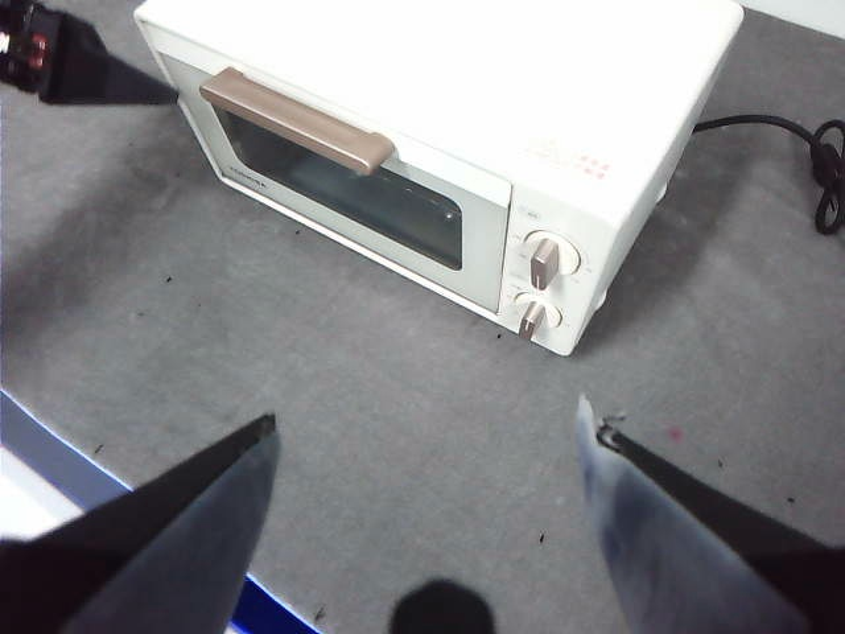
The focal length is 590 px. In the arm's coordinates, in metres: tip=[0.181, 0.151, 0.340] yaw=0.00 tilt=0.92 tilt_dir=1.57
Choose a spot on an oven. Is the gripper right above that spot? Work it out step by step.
Oven: at (528, 119)
Going straight down, the gripper lands at: (427, 600)
Error right in the image ≈ 0.056 m
Error up in the image ≈ 0.230 m
Image right, in the arm's axes = (cos(yaw), sin(yaw)) = (cos(0.00), sin(0.00)) = (1.000, 0.000)
Image up, in the arm's axes = (-sin(yaw), cos(yaw)) = (0.000, 1.000)
Move = error right × image right + error up × image up = 0.056 × (1.000, 0.000) + 0.230 × (0.000, 1.000) = (0.056, 0.230) m
New position = tip + move = (0.181, 0.151) + (0.056, 0.230) = (0.237, 0.381) m
Distance to move = √(0.056² + 0.230²) = 0.237 m
Lined up (within 0.02 m)? 0.237 ≥ 0.02, so no
